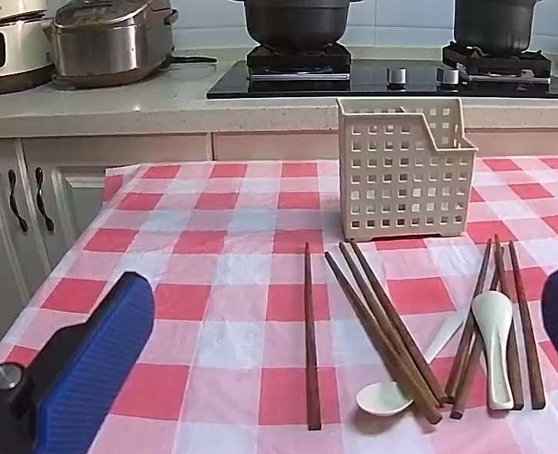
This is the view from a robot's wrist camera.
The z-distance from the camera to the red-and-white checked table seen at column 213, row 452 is twenty-eight centimetres.
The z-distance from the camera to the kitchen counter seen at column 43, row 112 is seventy-six centimetres.
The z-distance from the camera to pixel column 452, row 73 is seventy-nine centimetres.
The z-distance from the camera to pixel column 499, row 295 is thirty-eight centimetres.
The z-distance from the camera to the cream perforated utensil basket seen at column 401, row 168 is forty-eight centimetres.
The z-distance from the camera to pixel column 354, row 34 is one hundred twenty-one centimetres.
